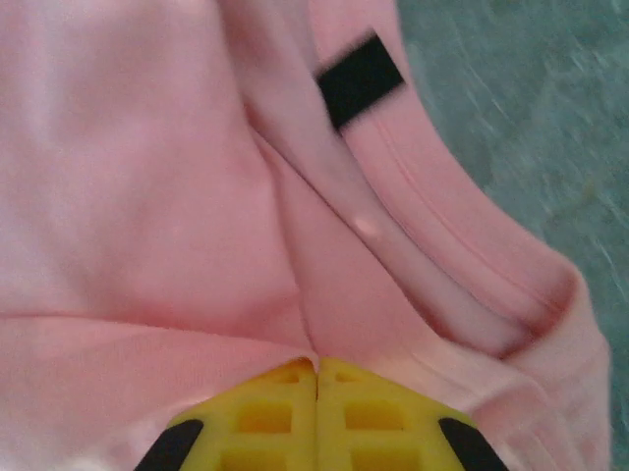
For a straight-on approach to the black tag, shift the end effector 11 mm right and 65 mm up.
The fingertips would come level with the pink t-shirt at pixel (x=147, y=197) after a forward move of 32 mm.
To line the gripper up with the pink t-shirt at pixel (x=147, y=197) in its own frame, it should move 48 mm left and 35 mm up.
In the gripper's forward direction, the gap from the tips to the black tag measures 42 mm.
